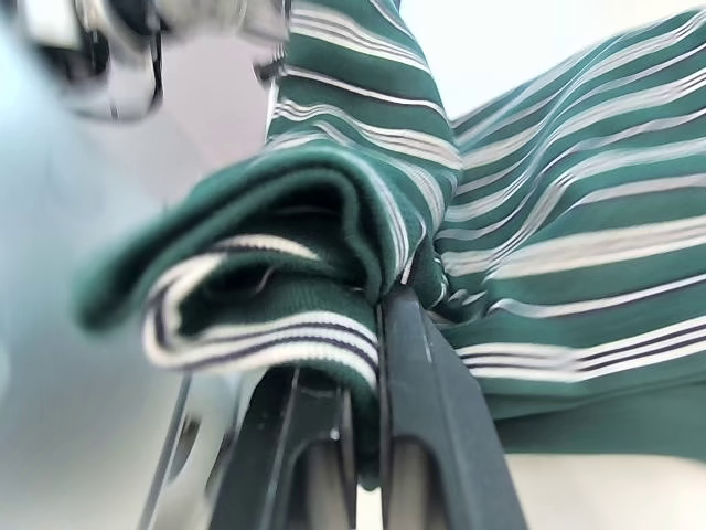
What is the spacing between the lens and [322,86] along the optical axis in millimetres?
126

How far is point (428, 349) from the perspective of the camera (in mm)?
62

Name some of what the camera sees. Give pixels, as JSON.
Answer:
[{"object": "T-shirt", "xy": [463, 188]}]

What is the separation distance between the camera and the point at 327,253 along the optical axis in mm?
64

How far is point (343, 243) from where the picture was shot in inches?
2.61

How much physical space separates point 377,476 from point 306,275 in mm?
38

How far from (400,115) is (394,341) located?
98 millimetres

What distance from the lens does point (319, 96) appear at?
126 mm

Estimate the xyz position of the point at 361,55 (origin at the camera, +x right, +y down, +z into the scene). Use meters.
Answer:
(0.001, -0.084, 0.127)

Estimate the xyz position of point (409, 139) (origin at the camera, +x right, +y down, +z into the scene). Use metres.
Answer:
(0.019, -0.051, 0.124)

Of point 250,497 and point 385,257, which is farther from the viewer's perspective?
point 385,257

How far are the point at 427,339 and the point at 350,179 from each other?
1.32 inches

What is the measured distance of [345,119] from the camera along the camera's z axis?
12.5 cm

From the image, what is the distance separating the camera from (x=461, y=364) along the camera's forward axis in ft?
0.20

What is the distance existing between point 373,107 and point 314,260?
0.290 ft

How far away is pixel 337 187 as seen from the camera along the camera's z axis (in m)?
0.06
